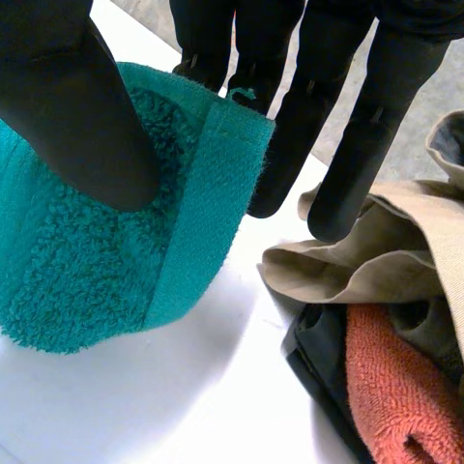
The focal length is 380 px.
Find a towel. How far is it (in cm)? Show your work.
Position in the image: (402, 398)
Edge pixels: (350, 403), (442, 374)
Apparent span = √((442 - 350)² + (403 - 374)²) = 96 px
Physical span ≈ 4.5 cm
Depth = focal length · physical span / apparent span = 380 · 4.5 / 96 = 17.8 cm
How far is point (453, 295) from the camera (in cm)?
15.4
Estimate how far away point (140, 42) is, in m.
0.575
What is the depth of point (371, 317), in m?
0.218
